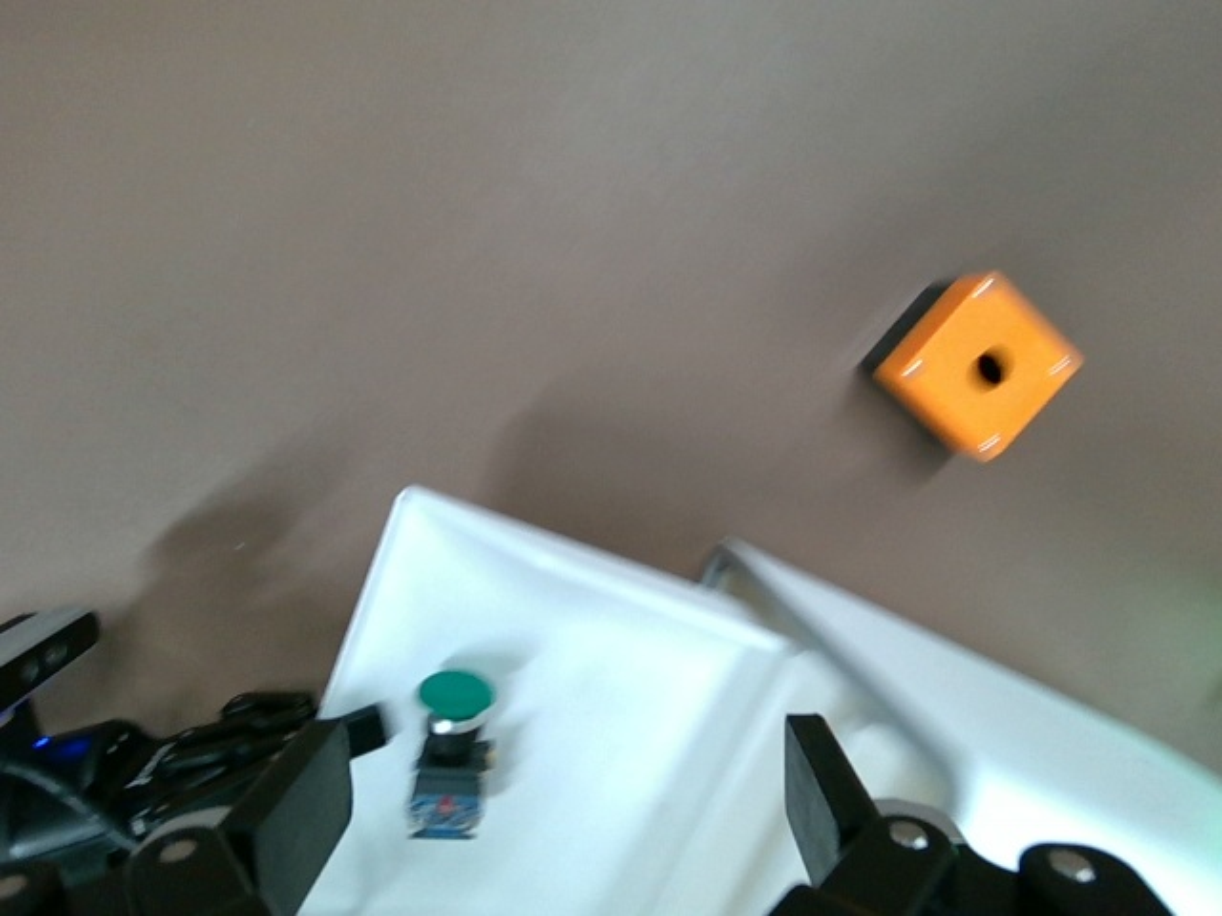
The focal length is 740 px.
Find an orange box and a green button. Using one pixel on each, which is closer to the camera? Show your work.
Orange box: at (974, 361), depth ≈ 40.8 cm
Green button: at (455, 695), depth ≈ 37.0 cm
Compare the depths: 37.0 < 40.8
Closer: green button
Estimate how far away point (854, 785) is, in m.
0.119
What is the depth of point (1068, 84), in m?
0.445
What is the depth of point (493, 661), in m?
0.391
